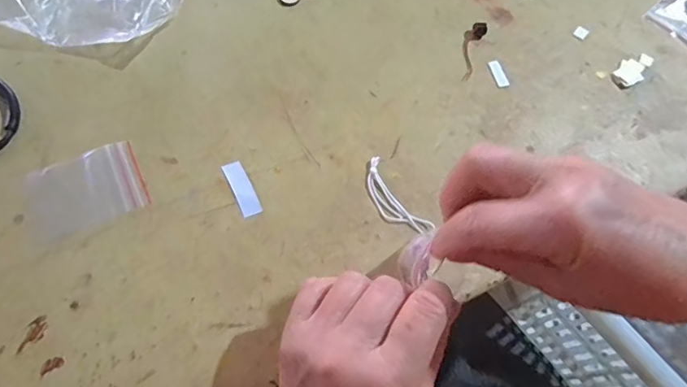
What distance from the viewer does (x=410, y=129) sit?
0.408 metres

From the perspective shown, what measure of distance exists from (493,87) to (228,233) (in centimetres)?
26.7

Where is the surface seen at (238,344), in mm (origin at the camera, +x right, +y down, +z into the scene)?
(-71, 100, 316)

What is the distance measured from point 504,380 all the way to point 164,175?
1.302ft

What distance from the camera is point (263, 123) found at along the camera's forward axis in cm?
39.2

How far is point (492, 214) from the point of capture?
23.7 cm

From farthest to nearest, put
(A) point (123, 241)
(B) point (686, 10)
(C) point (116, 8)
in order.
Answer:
(B) point (686, 10), (C) point (116, 8), (A) point (123, 241)

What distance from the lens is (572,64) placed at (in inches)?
18.03

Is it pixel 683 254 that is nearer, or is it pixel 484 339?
pixel 683 254

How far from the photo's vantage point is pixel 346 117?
0.404 m

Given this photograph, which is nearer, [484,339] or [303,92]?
[303,92]

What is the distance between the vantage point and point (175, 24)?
1.391 ft

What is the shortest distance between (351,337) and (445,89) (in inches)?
10.40

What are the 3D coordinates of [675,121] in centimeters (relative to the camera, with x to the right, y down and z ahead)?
(28.3, -6.3, 44.0)

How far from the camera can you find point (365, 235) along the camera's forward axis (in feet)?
1.189

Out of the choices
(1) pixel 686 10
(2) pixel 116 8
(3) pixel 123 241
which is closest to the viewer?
(3) pixel 123 241

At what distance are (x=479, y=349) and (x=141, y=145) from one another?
1.337 ft

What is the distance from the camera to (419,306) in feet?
0.804

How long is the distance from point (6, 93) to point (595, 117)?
501 millimetres

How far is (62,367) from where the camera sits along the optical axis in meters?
0.295

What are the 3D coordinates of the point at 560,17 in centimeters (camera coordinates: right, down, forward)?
(21.1, -17.3, 48.3)

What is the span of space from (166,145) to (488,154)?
0.249 metres

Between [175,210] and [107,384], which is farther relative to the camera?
[175,210]
